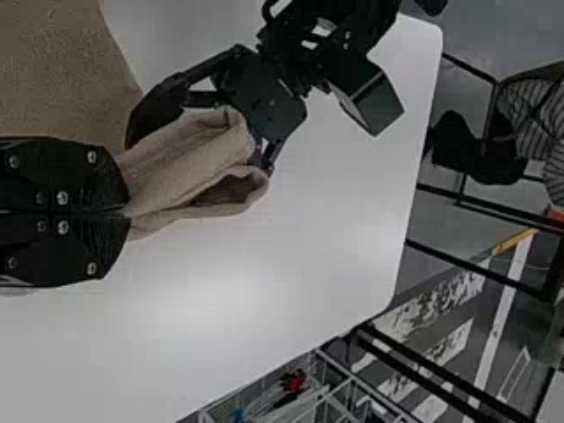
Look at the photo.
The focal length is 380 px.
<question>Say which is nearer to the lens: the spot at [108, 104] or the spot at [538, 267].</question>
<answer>spot at [108, 104]</answer>
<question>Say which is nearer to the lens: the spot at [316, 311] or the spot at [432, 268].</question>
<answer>spot at [316, 311]</answer>
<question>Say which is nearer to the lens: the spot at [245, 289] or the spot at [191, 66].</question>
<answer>spot at [191, 66]</answer>
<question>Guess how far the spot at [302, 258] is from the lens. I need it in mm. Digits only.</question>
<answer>631</answer>
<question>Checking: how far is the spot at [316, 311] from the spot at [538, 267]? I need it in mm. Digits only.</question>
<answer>5861</answer>
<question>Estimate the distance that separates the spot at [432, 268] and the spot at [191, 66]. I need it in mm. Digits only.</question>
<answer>3106</answer>
